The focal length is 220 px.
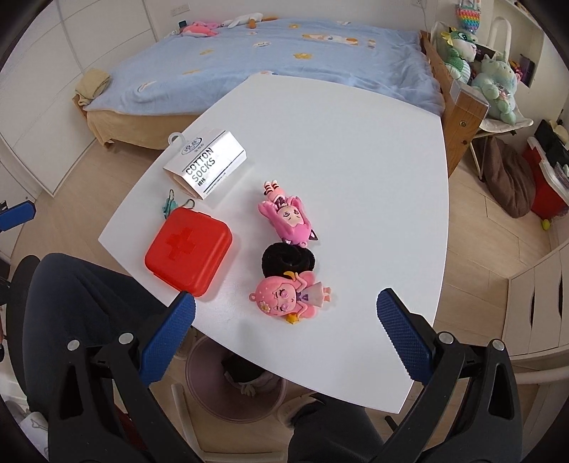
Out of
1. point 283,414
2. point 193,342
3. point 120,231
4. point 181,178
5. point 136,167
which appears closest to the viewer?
point 181,178

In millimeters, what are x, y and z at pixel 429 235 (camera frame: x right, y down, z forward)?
(128, 4, 162)

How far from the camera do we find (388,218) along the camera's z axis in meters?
0.173

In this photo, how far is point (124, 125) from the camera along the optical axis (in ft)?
2.394

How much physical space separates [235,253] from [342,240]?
8.5 centimetres

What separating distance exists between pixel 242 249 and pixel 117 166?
138.1 cm

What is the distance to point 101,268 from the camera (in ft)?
0.912

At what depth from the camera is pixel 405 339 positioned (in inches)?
2.89

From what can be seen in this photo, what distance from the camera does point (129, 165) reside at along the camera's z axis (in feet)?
3.295

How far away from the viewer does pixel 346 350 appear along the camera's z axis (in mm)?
130

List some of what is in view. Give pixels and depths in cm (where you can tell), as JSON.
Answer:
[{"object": "pink trash bin", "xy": [233, 391], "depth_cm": 45.0}, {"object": "black hair tie", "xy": [288, 262]}, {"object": "teal binder clip", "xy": [170, 205], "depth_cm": 19.4}, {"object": "white table", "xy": [356, 142], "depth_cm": 22.0}, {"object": "red first-aid box", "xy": [189, 251], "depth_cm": 15.3}]

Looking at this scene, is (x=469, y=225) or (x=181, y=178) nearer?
(x=181, y=178)

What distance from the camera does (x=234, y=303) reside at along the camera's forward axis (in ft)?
0.502

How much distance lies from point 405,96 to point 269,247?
0.412 metres

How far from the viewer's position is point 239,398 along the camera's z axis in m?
0.427

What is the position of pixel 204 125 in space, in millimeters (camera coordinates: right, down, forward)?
(-111, -145, 265)

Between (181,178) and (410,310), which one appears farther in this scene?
(181,178)

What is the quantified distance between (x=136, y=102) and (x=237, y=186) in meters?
0.759
